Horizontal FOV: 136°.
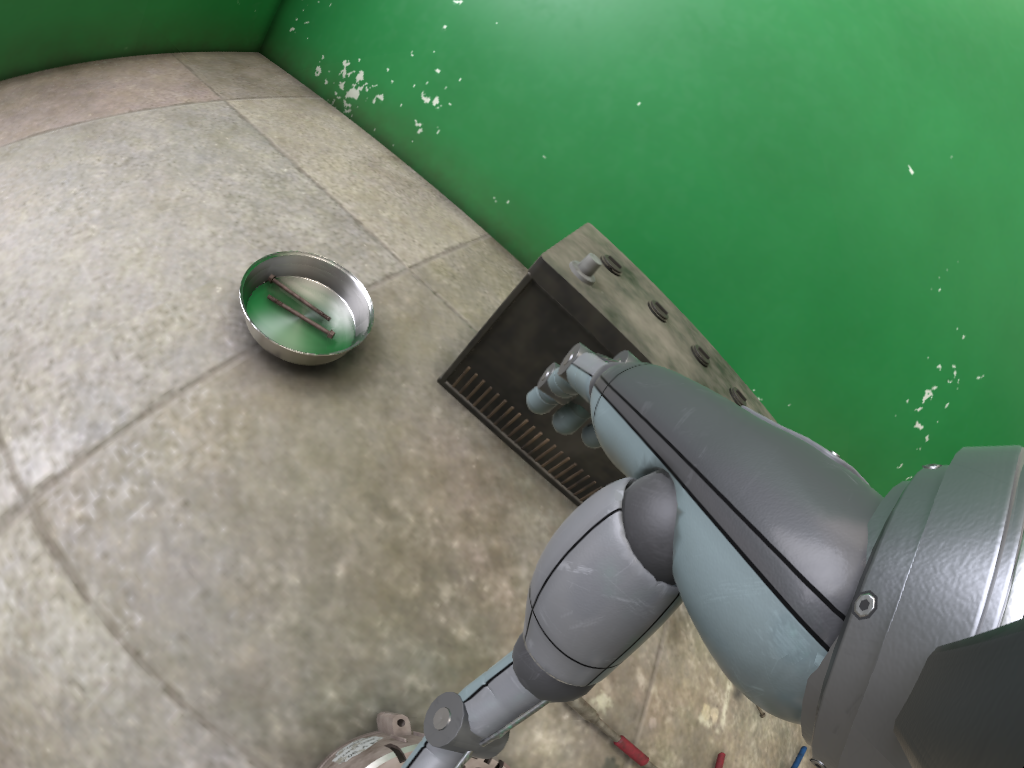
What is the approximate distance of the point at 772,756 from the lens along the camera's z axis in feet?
1.39

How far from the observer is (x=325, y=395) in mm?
403

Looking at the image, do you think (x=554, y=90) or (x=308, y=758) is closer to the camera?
(x=308, y=758)

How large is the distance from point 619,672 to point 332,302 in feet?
1.76

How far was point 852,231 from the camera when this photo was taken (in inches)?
21.29

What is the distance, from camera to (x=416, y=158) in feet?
2.61

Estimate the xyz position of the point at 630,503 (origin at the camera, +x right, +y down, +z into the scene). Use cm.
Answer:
(2.5, 2.5, 8.6)

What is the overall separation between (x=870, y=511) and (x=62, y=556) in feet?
1.36

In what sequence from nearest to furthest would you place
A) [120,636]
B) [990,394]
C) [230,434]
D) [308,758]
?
[120,636] → [308,758] → [230,434] → [990,394]

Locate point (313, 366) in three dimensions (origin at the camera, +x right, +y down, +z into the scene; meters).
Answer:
(-0.205, -0.018, 0.413)

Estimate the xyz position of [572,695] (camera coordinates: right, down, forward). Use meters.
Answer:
(0.016, 0.084, 0.094)

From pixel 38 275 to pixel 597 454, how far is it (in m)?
0.66

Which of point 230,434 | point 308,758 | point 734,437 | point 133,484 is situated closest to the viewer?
point 734,437

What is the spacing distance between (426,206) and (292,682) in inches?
29.57

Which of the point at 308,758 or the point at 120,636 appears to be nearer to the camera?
the point at 120,636

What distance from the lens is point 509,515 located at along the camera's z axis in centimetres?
45.4

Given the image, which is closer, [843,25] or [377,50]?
[843,25]

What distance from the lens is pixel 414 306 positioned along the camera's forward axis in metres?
0.56

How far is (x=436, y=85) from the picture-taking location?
27.56 inches

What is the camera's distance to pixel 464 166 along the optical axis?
2.522 ft

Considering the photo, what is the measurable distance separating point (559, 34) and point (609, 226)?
1.217ft

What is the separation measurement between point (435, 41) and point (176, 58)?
620 millimetres

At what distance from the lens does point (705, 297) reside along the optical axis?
0.71 metres
